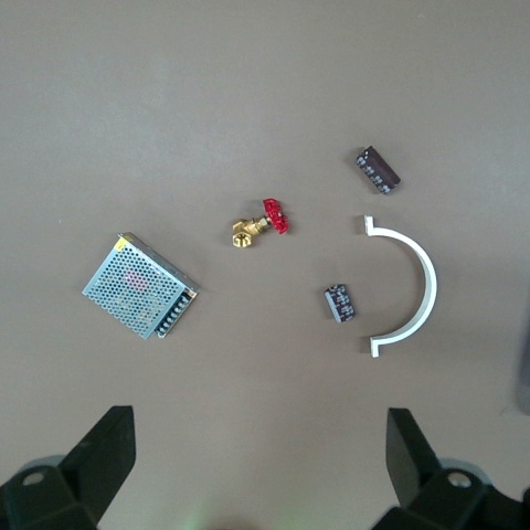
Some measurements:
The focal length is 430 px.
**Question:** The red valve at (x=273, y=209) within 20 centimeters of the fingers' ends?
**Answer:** No

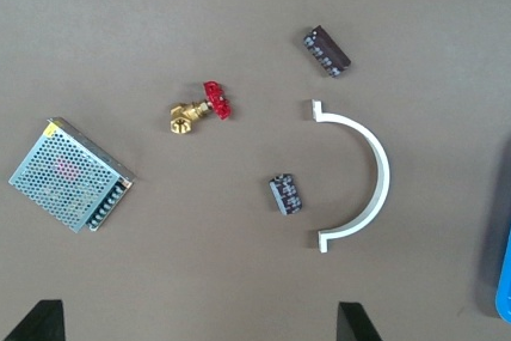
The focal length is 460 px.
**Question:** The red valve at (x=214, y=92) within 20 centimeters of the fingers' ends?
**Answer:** No

